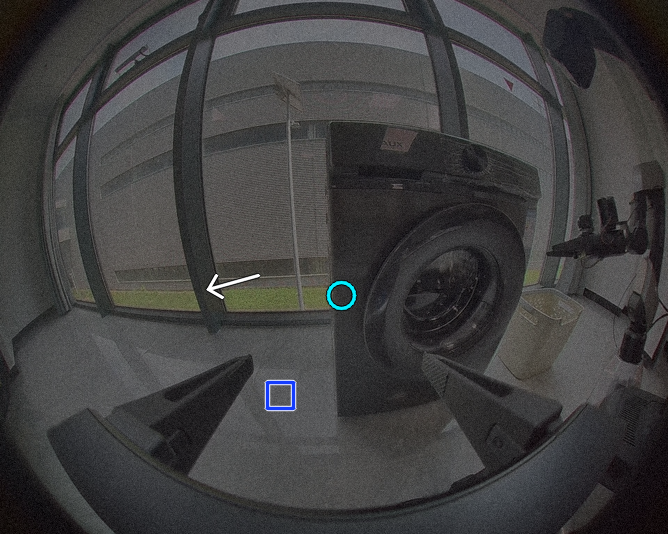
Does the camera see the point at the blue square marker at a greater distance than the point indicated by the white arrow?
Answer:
no
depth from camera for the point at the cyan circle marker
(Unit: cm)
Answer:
35.8 cm
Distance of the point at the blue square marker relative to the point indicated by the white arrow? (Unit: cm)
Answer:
72.3 cm
